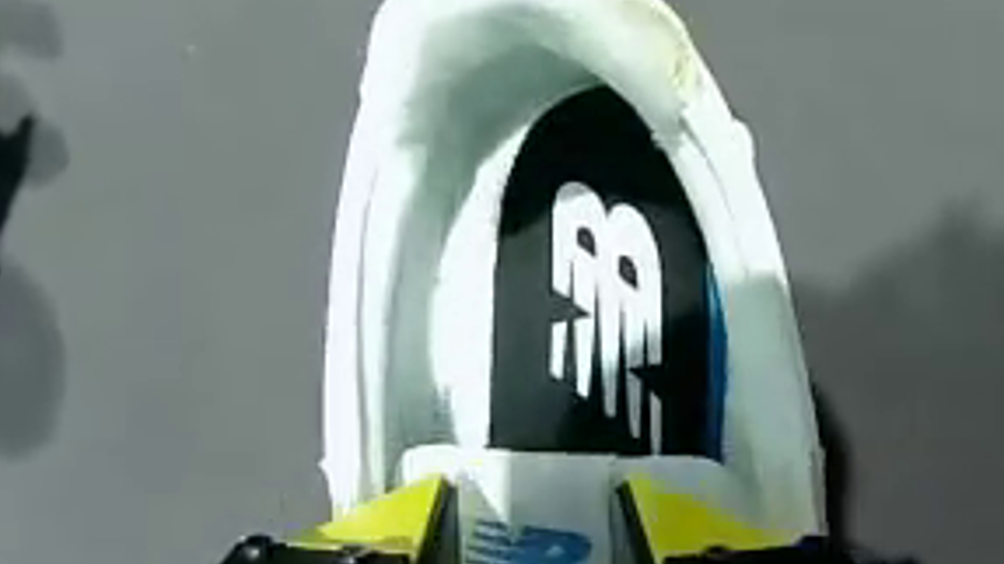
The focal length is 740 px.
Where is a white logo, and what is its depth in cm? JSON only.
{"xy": [606, 267], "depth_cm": 15.8}
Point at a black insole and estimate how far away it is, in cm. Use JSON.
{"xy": [606, 338], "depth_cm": 15.7}
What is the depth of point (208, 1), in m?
0.236
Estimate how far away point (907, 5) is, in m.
0.208
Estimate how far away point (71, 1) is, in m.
0.246
